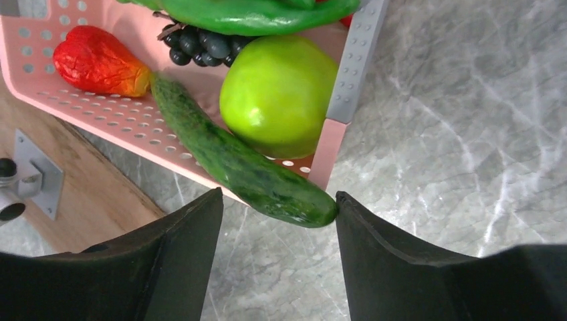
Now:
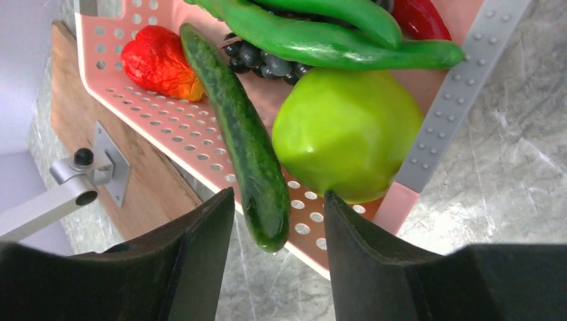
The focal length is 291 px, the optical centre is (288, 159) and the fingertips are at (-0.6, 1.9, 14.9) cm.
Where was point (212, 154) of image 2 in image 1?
[164, 139]
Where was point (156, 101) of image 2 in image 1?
[97, 100]
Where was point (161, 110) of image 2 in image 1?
[103, 107]
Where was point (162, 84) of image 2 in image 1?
[103, 82]
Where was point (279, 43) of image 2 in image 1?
[217, 17]
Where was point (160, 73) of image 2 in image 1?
[99, 71]
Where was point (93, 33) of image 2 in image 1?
[16, 34]
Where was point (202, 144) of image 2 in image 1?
[152, 132]
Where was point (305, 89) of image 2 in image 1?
[245, 57]
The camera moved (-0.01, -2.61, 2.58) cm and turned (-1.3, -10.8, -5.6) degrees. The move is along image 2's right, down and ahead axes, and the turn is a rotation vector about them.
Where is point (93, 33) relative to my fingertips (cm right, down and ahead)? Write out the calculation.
Same point in image 1: (16, 34)
Lens distortion: too large to triangulate
Depth by eye ≈ 24.4 cm
Right of the camera ≈ -16.6 cm
Down from the camera ≈ -10.7 cm
From the fingertips = (right, down, depth) − fingertips = (-16.6, -10.7, 24.4) − (-0.6, 1.9, 14.9) = (-16.0, -12.6, 9.5) cm
Between the fingers? no
